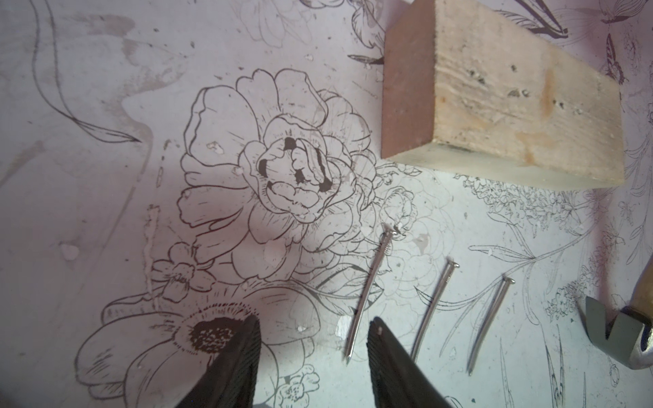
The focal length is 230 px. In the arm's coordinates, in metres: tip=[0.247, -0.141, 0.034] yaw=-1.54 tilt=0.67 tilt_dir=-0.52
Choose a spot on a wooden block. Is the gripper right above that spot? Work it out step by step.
Wooden block: at (497, 108)
Where the gripper would land: (296, 307)
Gap right in the picture ≈ 0.101 m
Gap up in the picture ≈ 0.099 m
Picture right, in the arm's axes = (cos(yaw), sin(yaw)) = (cos(-1.54), sin(-1.54)) = (0.031, -1.000)
Picture up, in the arm's axes = (-sin(yaw), cos(yaw)) = (1.000, 0.031)
Move = gap right × picture right + gap up × picture up = 0.101 × (0.031, -1.000) + 0.099 × (1.000, 0.031) = (0.102, -0.098) m
New position = tip + move = (0.247, -0.141) + (0.102, -0.098) = (0.349, -0.239) m
Distance to move = √(0.102² + (-0.098)²) = 0.141 m
Lined up (within 0.02 m)? 0.141 ≥ 0.02, so no
